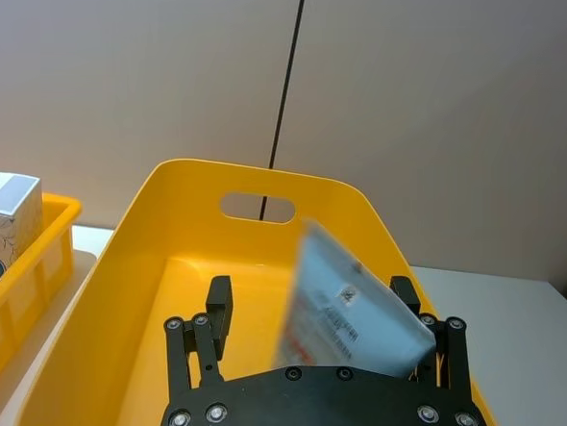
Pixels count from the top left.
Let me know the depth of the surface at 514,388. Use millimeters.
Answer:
359 mm
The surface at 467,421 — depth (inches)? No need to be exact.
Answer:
4 in
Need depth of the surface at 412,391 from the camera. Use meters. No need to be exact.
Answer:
0.11 m
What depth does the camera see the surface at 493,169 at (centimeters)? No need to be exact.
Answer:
43 cm
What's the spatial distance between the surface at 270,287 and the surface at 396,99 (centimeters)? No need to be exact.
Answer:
24 cm
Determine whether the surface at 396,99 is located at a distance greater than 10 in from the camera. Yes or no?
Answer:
yes
